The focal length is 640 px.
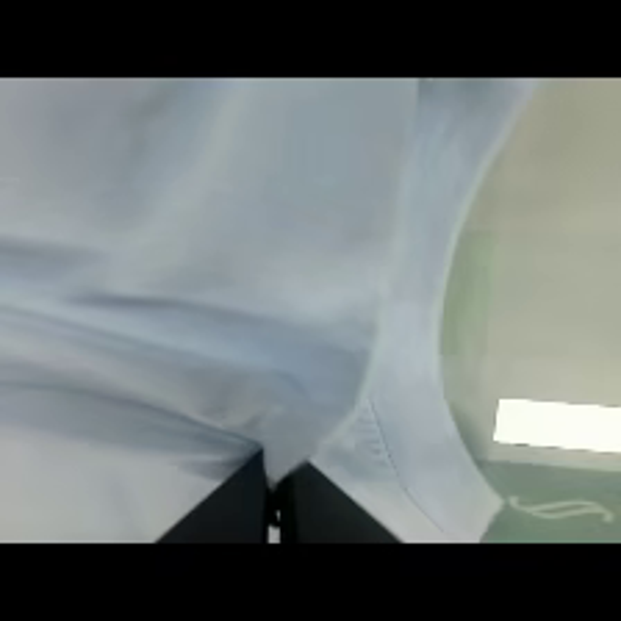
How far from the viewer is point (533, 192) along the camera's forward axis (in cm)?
17.9

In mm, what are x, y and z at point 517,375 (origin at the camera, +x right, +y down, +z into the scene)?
(81, 10, 209)

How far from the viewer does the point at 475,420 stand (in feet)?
0.727

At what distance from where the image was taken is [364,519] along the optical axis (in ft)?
0.468

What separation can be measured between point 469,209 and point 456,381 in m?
0.060

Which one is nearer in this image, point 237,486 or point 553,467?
point 237,486

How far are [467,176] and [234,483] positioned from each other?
107 mm

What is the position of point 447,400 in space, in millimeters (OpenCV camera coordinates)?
(61, 19, 220)

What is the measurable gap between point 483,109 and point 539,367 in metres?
0.085

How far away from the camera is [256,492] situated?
15.9 centimetres

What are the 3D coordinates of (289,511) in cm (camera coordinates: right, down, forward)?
(0.5, 4.4, 16.9)

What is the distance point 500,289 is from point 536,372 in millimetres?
33

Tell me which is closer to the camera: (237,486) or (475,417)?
(237,486)

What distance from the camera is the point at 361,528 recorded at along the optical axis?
138 millimetres

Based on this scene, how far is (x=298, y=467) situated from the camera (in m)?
0.180

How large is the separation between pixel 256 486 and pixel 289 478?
0.48 inches

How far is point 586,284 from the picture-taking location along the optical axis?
0.190 m

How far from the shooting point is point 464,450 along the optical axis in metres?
0.229

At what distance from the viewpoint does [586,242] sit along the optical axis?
0.184 meters
